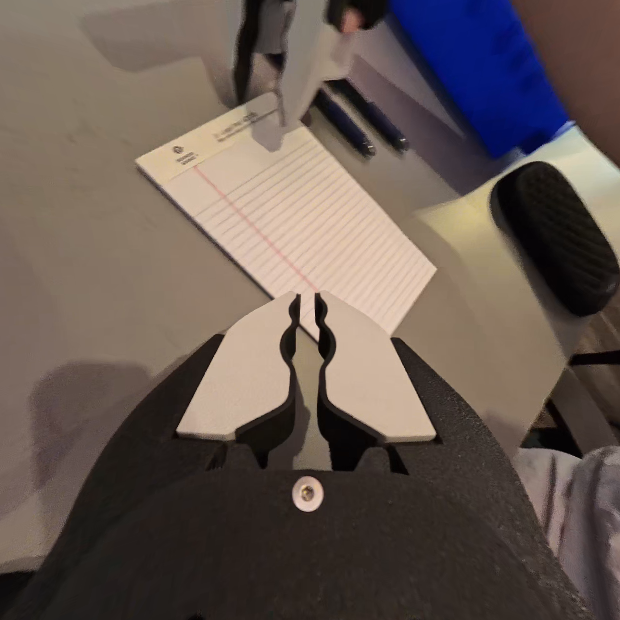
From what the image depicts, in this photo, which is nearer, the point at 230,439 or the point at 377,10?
the point at 230,439

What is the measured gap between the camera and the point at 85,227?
0.152 m

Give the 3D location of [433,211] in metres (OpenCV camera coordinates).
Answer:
(0.121, -0.095, 0.254)

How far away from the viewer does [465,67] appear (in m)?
0.282

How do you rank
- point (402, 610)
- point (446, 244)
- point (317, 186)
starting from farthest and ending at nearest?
point (446, 244) → point (317, 186) → point (402, 610)

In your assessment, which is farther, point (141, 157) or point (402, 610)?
point (141, 157)

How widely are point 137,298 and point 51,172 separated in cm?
8.8

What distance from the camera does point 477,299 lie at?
0.808 feet

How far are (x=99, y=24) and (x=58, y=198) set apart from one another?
0.138 metres

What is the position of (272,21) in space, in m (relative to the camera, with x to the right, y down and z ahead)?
(-0.026, -0.200, 0.183)

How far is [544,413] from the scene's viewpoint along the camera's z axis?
0.745 meters

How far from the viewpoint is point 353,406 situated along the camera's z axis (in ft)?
0.232

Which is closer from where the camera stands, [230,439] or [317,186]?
[230,439]

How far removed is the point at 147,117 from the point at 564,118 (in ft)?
1.177

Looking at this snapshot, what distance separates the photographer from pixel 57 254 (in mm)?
144

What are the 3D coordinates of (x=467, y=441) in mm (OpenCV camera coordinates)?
(38, 32, 63)

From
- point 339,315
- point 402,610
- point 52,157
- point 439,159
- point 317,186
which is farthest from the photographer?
point 439,159

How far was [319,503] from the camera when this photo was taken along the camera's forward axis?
4.9cm

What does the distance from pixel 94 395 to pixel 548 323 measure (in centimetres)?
38.8

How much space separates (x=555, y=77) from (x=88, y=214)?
13.97 inches

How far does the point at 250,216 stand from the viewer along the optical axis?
18.7cm

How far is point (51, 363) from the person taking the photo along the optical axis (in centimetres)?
13.3

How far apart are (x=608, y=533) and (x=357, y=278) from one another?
291 millimetres
